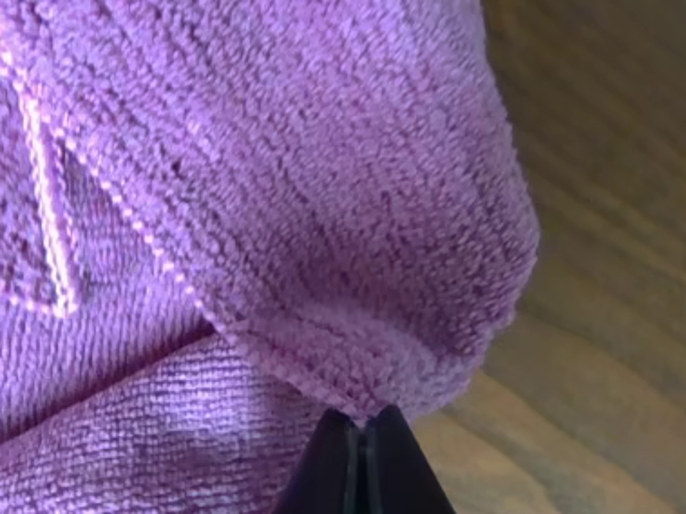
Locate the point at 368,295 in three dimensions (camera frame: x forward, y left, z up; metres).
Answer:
(0.128, -0.006, -0.008)

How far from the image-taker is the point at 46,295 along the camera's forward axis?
12.3cm

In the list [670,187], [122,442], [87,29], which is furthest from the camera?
[670,187]

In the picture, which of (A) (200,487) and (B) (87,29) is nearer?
(B) (87,29)

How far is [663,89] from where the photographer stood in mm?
150

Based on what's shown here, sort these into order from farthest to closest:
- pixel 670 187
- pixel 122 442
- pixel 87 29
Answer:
pixel 670 187 > pixel 122 442 > pixel 87 29

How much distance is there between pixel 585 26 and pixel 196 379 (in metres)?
0.12

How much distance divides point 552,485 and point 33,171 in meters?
0.15

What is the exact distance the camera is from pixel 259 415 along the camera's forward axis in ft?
0.42

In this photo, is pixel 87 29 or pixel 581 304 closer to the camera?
pixel 87 29

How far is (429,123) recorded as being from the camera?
0.402 feet

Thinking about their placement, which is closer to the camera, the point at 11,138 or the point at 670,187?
the point at 11,138

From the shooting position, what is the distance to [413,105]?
12.1 cm

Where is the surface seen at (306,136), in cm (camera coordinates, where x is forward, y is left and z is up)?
(11.9, 0.7, 2.4)

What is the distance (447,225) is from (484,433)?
6.5cm

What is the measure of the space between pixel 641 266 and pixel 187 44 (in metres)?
0.13

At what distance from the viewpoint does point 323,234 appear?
0.12 m

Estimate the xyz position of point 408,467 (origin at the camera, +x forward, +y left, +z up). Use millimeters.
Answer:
(71, -8, -25)

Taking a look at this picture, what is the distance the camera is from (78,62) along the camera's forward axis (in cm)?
10.7

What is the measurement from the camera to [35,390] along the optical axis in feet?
0.42

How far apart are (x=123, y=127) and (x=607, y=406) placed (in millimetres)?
144

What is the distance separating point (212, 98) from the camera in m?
0.11

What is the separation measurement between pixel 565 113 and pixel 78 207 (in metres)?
0.12
